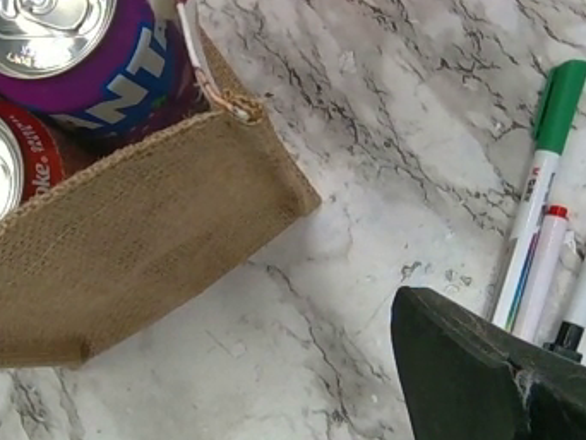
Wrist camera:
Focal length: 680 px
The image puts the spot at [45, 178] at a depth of 210 millimetres.
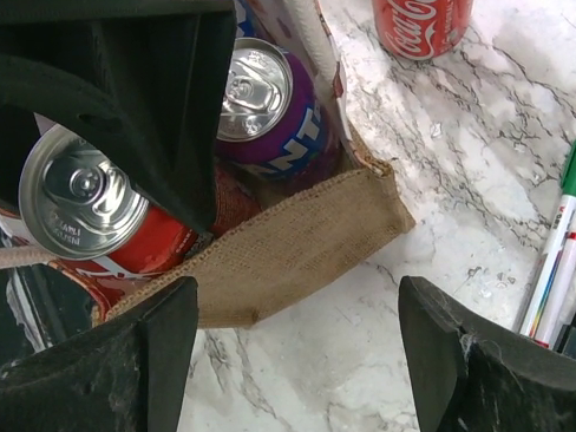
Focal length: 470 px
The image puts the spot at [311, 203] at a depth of 183 millimetres.
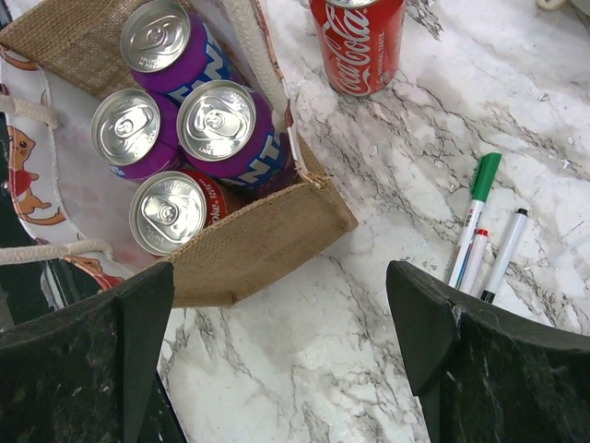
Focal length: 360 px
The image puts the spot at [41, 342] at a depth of 72 millimetres.
